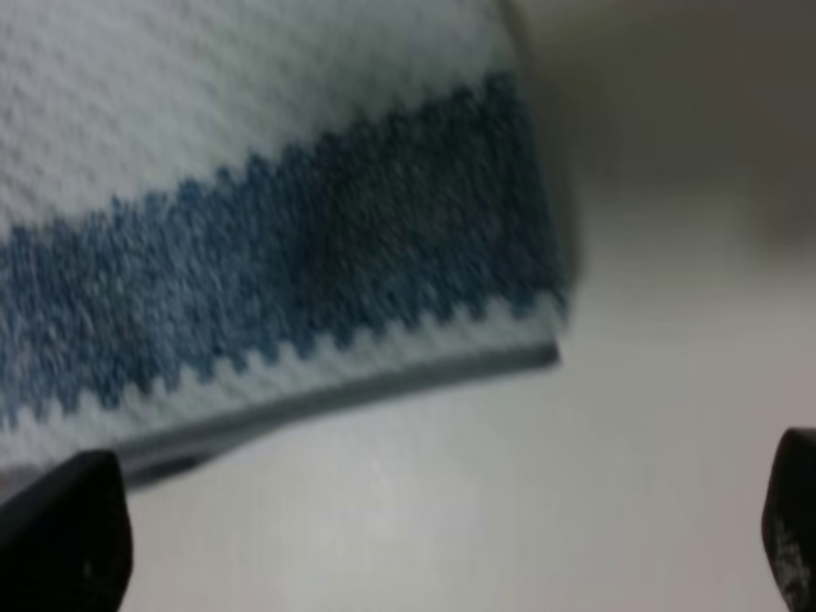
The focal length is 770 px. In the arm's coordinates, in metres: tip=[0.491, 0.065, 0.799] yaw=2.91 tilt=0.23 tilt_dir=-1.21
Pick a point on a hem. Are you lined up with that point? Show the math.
Hem: at (357, 388)
Going straight down, the gripper lands at: (460, 382)
Offset right in the picture ≈ -0.025 m
Offset up in the picture ≈ -0.003 m
Picture right, in the arm's axes = (cos(yaw), sin(yaw)) = (cos(2.91), sin(2.91)) = (-0.973, 0.230)
Picture up, in the arm's axes = (-sin(yaw), cos(yaw)) = (-0.230, -0.973)
Move = offset right · picture right + offset up · picture up = -0.025 · (-0.973, 0.230) + (-0.003) · (-0.230, -0.973) = (0.025, -0.003) m
Goal = tip + move = (0.491, 0.065) + (0.025, -0.003) = (0.516, 0.062) m
Distance to move = √(0.025² + (-0.003)²) = 0.025 m
Lined up (within 0.02 m)? 0.025 ≥ 0.02, so no
